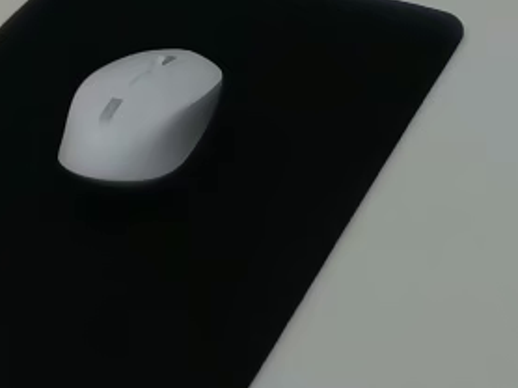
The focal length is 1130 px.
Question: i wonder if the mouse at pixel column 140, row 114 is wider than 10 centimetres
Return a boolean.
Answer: false

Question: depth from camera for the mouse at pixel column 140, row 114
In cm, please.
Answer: ~53.0 centimetres

